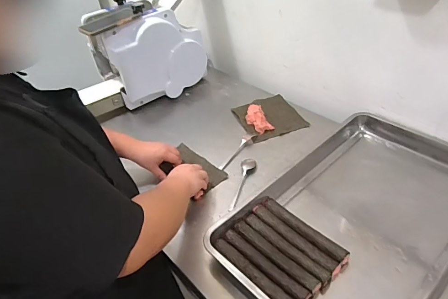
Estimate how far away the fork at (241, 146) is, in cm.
91.8
